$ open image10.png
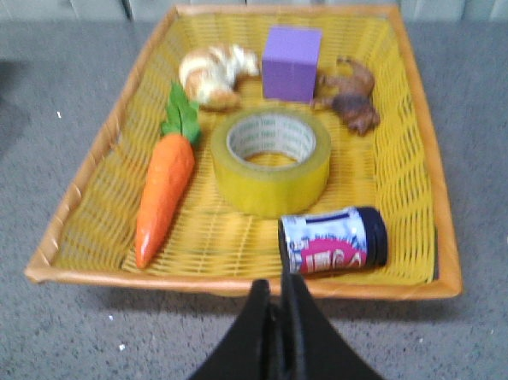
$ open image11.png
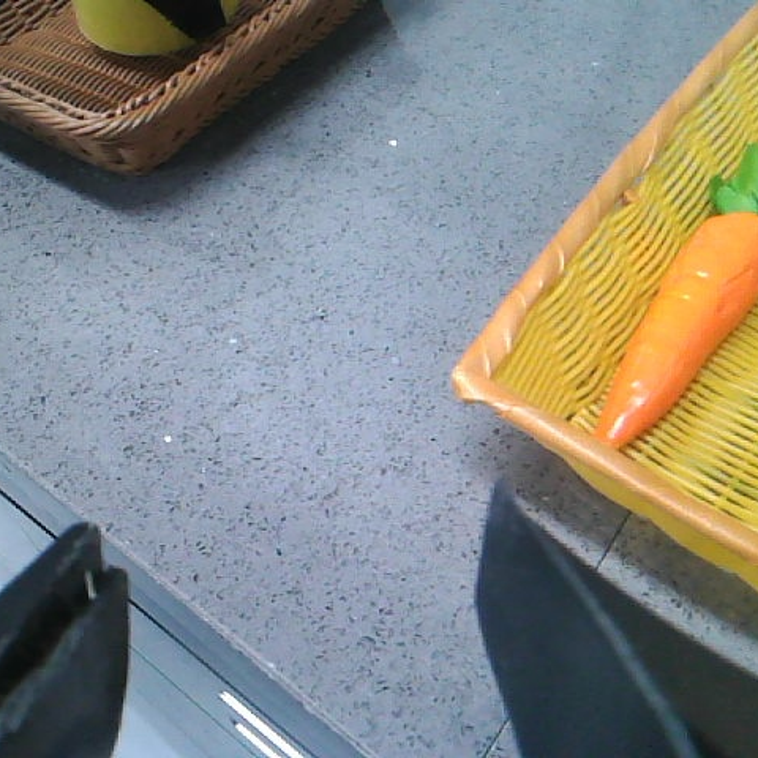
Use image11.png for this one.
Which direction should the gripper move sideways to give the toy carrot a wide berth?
Left
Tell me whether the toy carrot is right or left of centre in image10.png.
Left
